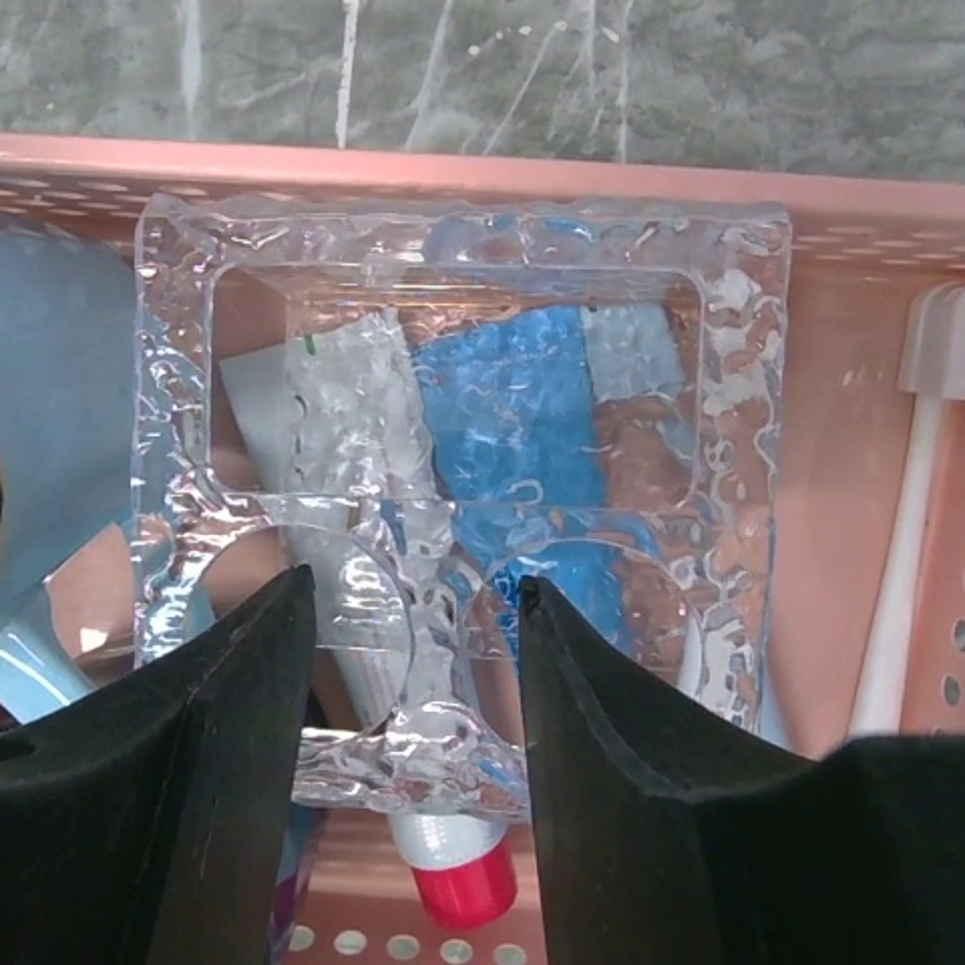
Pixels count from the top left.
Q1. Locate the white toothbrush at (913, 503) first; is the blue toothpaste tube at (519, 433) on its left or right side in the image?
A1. left

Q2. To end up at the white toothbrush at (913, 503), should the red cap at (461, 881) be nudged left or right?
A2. right

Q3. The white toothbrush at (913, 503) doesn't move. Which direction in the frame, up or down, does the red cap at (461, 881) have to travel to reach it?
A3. up

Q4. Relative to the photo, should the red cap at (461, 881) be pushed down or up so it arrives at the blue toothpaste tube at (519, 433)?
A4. up

